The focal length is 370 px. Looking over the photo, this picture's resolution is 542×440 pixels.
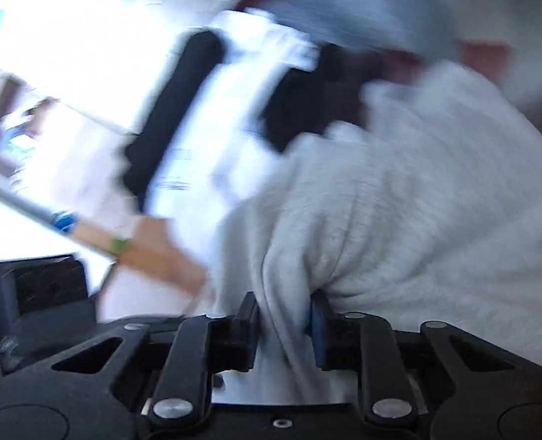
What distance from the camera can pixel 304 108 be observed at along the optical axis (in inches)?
14.13

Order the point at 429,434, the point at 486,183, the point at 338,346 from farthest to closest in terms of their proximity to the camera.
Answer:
the point at 486,183
the point at 338,346
the point at 429,434

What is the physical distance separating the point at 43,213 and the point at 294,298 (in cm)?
178.1

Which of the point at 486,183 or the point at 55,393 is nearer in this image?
the point at 55,393

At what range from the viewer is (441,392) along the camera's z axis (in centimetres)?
6.4

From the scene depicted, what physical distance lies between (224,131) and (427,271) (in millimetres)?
277

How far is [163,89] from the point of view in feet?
1.264

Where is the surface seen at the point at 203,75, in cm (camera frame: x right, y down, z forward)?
(-6.7, -14.2, 34.8)

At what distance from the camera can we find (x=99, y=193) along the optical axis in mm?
1563

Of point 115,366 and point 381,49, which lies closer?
point 115,366

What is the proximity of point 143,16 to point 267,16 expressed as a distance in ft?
4.320

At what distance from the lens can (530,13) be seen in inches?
9.51

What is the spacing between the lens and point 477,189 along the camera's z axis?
0.138m

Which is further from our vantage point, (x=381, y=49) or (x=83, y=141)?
(x=83, y=141)

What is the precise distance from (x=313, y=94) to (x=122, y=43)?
141.3 centimetres

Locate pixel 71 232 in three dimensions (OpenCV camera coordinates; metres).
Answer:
(-0.919, 0.055, 1.561)

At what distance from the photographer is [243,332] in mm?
95

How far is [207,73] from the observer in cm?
34.8

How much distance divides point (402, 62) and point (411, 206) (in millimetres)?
346

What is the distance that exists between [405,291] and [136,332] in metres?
0.089

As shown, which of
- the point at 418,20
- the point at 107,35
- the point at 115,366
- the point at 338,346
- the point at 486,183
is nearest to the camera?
the point at 115,366

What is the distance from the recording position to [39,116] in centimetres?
146.2

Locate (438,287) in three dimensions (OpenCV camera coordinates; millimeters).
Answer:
(59, 24, 121)
